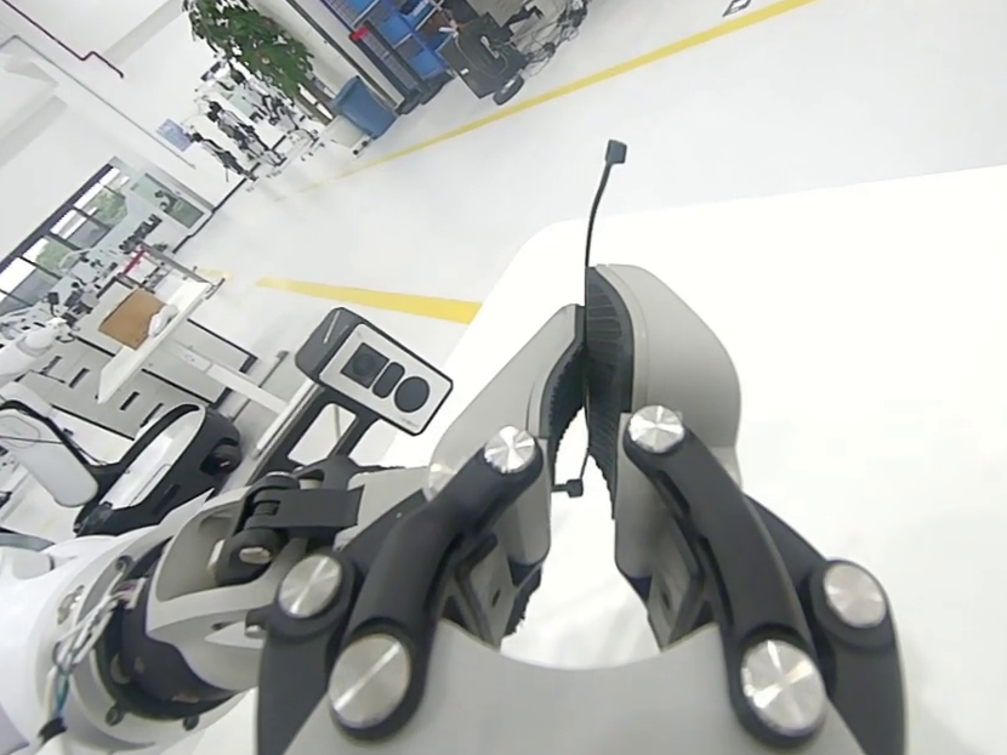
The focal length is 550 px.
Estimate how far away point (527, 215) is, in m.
2.381
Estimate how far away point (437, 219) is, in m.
3.025
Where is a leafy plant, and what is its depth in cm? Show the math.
Position in the image: (225, 18)
Endpoints: (235, 65), (269, 17)
Apparent span = sqrt((269 - 235)^2 + (65 - 17)^2) = 59 px
True span: about 54.0 cm
Depth = focal length * true span / apparent span = 550 * 54.0 / 59 = 503.4 cm
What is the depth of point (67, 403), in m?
2.518
